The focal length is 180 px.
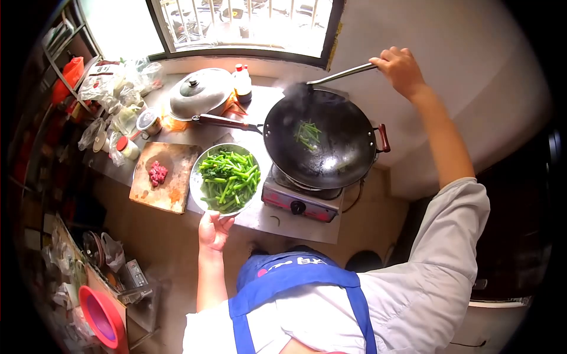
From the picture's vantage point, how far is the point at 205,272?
355 mm

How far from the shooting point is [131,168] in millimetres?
679

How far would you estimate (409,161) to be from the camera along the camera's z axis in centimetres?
143.0

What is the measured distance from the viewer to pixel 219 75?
2.244 ft

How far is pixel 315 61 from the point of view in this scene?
763 millimetres

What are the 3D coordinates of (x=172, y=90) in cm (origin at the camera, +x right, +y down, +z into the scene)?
(-54.1, -41.3, 69.2)

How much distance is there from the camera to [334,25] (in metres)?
0.540

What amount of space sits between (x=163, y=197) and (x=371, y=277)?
30.52 inches

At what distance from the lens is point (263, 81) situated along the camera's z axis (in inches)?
34.01

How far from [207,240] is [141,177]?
59.7 centimetres

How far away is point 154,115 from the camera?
702 millimetres

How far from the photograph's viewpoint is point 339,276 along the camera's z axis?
0.244 meters

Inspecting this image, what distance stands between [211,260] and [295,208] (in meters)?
0.335

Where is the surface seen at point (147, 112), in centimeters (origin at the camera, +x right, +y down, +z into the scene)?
(-69.2, -31.8, 68.7)

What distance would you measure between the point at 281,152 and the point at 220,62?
71.8cm

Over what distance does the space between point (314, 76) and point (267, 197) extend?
2.119 feet

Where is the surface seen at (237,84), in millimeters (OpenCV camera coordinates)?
(-206, -409, 723)

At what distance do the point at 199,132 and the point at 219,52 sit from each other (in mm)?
472
